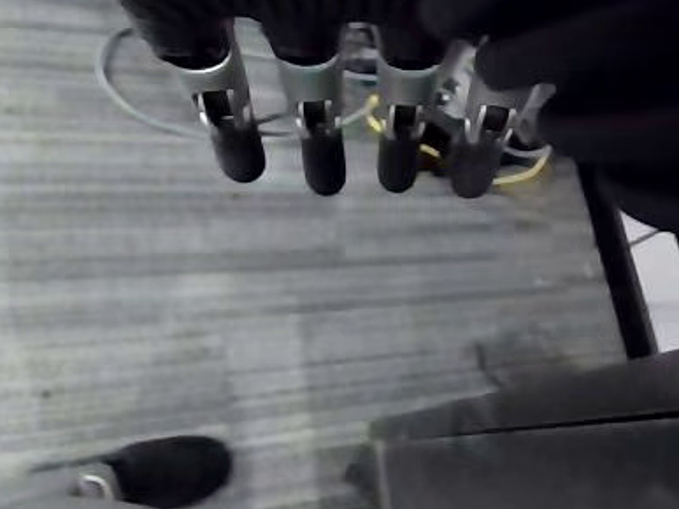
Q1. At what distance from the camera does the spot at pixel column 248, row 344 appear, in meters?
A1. about 0.585 m

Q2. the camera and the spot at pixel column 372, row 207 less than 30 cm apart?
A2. no

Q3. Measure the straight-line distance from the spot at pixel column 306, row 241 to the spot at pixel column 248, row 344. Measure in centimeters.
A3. about 14.3 cm

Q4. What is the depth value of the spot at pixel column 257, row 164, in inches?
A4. about 5.9 in

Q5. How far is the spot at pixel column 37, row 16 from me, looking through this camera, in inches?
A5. about 25.8 in

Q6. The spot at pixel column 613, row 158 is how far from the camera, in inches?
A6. about 2.4 in

